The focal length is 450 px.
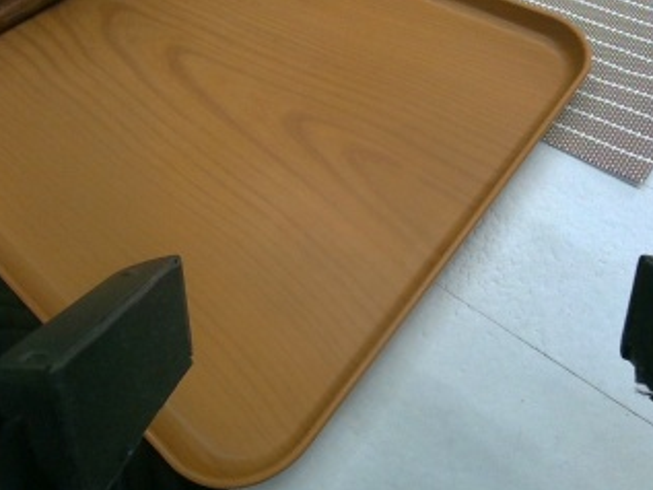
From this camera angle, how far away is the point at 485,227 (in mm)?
189

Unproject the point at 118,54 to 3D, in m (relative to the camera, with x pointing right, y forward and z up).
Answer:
(-0.126, 0.282, 0.116)

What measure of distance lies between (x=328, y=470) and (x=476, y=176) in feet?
0.444

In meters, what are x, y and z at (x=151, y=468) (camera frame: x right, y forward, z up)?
(-0.060, 0.160, -0.078)

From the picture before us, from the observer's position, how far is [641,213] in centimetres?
17.9

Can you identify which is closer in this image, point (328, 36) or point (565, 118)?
point (565, 118)

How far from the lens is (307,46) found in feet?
0.838

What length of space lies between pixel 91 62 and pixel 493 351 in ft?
0.919

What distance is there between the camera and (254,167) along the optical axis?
222mm

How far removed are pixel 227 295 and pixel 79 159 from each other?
4.84 inches

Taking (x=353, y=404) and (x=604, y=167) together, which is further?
(x=604, y=167)

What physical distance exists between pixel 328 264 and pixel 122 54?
0.198 metres

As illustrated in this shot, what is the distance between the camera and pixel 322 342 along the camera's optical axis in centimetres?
17.6

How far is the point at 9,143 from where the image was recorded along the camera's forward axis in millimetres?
262

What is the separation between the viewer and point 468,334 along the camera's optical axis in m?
0.170

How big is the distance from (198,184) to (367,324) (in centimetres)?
11.0

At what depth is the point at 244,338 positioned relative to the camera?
18.3 centimetres

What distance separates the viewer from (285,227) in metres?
0.203

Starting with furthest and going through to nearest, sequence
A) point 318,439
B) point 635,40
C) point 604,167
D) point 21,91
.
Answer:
point 21,91 > point 635,40 > point 604,167 > point 318,439

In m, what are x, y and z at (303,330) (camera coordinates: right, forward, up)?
(-0.009, 0.180, -0.034)

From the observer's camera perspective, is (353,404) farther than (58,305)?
No

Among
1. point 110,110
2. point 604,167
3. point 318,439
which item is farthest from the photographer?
point 110,110

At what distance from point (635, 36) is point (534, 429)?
0.209m
